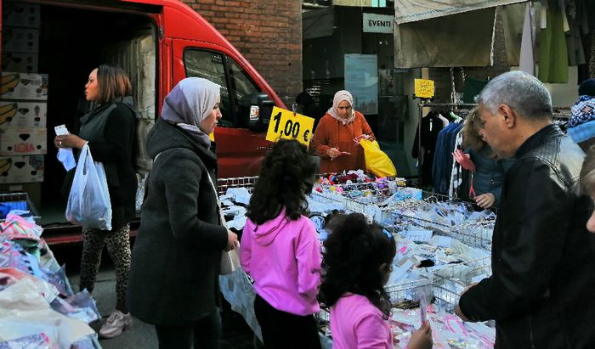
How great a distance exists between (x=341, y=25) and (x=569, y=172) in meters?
9.02

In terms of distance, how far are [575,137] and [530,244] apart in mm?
2581

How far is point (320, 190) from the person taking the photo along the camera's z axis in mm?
5020

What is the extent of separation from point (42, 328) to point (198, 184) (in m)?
0.87

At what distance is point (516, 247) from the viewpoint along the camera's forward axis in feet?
5.63

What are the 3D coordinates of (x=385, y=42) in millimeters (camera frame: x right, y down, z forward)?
(1729, -2606, 10781)

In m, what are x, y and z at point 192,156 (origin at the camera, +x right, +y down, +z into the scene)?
(-0.48, -0.08, 2.53)

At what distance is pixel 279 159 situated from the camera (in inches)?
113

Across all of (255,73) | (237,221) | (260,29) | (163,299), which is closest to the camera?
(163,299)

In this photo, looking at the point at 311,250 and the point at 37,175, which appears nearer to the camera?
the point at 311,250

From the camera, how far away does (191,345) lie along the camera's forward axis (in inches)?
106

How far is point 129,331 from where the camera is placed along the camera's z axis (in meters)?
4.30

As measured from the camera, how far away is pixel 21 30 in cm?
642

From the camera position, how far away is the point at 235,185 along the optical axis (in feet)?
18.2

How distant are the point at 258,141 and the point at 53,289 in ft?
12.2

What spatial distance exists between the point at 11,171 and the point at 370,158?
159 inches

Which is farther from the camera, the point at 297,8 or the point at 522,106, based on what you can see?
the point at 297,8

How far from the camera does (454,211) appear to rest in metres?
4.32

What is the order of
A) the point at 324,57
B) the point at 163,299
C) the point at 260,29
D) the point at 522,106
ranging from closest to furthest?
the point at 522,106, the point at 163,299, the point at 260,29, the point at 324,57

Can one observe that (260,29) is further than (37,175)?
Yes

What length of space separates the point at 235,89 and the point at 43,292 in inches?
154

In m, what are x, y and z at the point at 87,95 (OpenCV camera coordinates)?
(-1.61, -0.60, 4.19)

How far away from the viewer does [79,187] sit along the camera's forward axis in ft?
13.1
